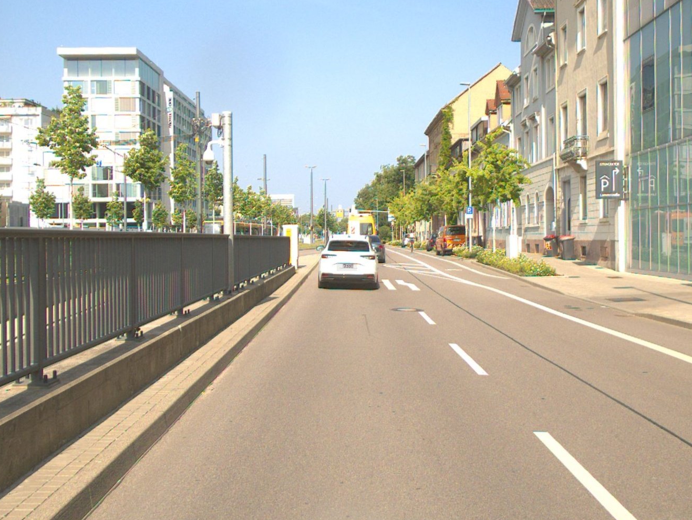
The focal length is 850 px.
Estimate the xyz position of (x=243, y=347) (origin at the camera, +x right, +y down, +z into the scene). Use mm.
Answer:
(-1396, 1139, 11671)

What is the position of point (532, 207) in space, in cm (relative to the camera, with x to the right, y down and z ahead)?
(1146, -309, 5185)

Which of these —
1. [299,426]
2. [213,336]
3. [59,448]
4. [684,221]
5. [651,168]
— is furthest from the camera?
[651,168]

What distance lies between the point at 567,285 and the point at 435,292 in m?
5.41

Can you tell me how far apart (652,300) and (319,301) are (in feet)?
28.5

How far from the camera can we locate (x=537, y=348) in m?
12.7

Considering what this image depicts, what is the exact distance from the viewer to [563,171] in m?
44.2

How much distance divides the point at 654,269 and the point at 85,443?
28923 millimetres

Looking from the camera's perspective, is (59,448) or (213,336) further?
(213,336)

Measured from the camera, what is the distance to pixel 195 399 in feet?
26.3

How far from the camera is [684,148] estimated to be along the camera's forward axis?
28459 mm

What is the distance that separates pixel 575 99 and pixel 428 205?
3689 cm

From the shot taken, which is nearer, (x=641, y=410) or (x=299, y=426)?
(x=299, y=426)

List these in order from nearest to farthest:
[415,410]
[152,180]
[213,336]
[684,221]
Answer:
[415,410] < [213,336] < [684,221] < [152,180]

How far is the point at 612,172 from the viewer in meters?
34.3

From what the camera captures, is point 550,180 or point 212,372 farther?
point 550,180

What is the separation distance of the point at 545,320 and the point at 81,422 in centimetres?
1257

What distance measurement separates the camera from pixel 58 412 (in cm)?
544

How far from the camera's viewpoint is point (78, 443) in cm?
582

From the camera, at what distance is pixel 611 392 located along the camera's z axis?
8816mm

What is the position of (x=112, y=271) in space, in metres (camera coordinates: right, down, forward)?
(-2.03, 0.10, 7.44)

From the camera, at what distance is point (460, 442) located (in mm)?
6536

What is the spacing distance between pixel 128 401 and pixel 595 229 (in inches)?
1340
